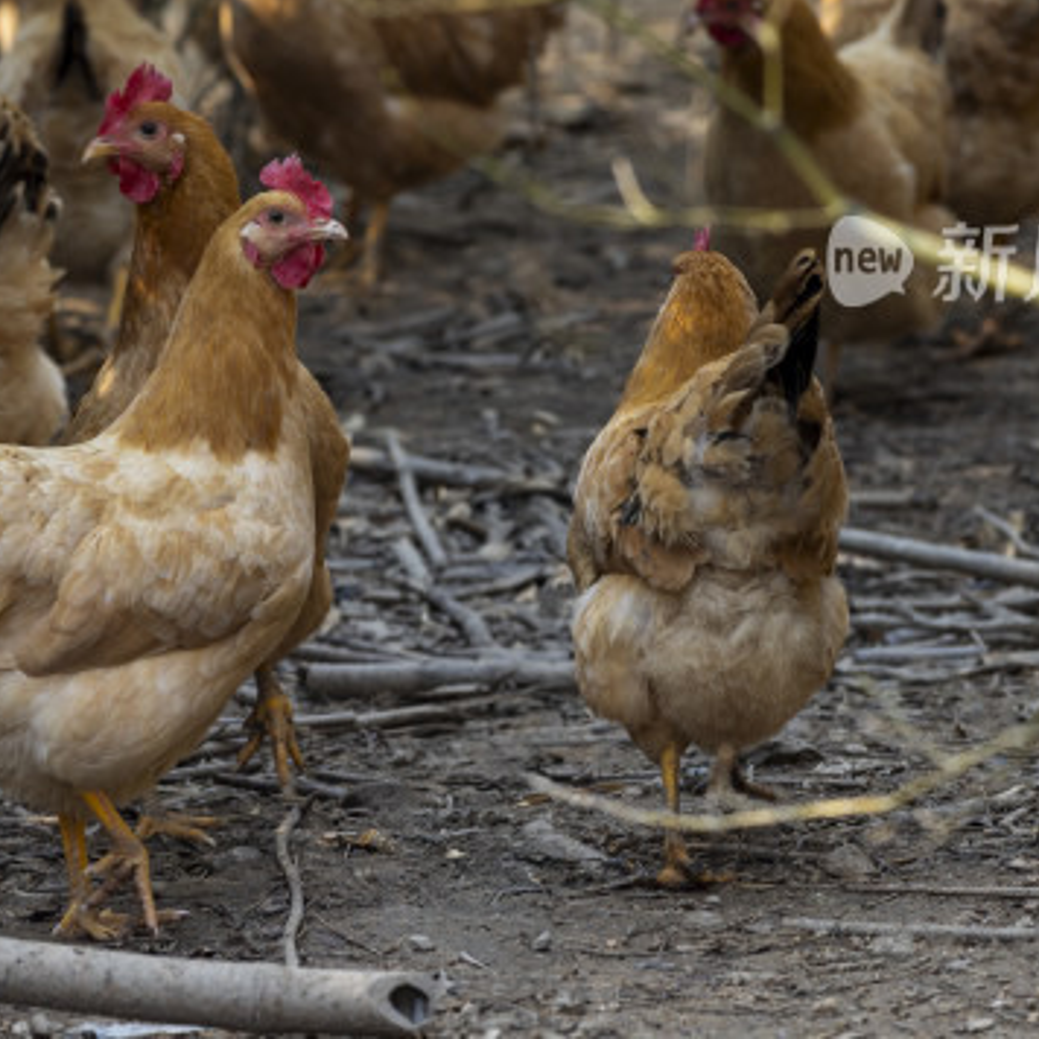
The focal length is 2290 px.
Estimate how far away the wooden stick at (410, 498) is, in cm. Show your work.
Edge pixels: (386, 429), (438, 567)
Real size ≈ 41.6 cm
Size in the image = √((438 - 386)² + (567 - 429)²) = 147 px
Depth = focal length × real size / size in the image = 2290 × 41.6 / 147 = 648.1 cm
